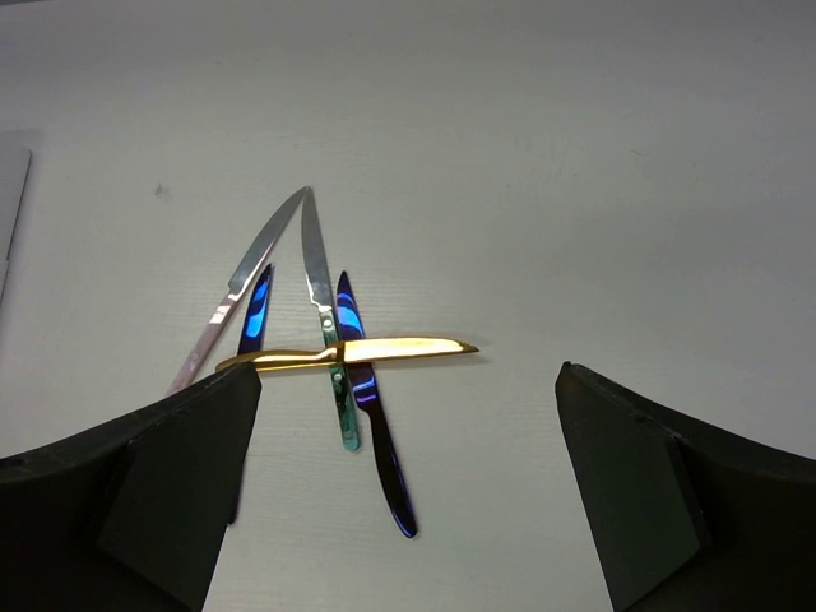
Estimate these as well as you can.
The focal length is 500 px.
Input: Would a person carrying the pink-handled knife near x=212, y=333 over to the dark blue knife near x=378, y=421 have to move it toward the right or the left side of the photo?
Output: right
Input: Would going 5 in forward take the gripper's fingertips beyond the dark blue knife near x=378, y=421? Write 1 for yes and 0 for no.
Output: 1
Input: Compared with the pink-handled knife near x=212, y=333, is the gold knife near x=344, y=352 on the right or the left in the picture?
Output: right
